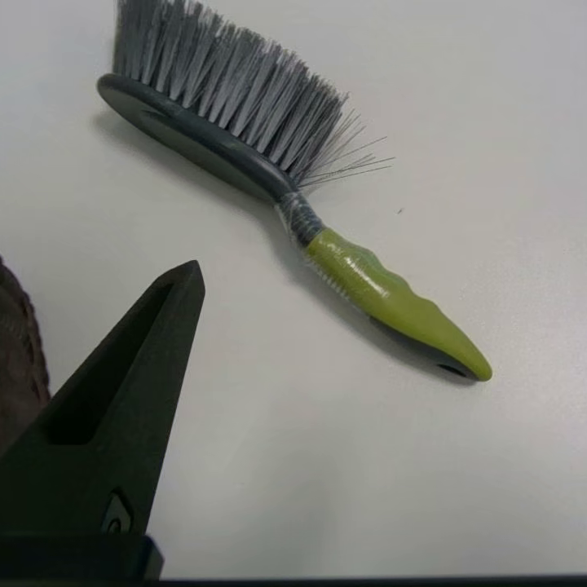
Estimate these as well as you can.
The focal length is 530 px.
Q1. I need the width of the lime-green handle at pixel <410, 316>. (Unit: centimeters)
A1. 2.4 cm.

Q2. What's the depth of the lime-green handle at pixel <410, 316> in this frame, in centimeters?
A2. 27.0 cm.

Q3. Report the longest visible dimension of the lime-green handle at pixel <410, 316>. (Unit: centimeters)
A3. 11.6 cm.

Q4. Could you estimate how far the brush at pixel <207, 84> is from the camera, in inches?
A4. 11.4 in.

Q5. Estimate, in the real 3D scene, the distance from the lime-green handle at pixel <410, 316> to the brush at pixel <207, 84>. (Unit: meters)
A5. 0.170 m.

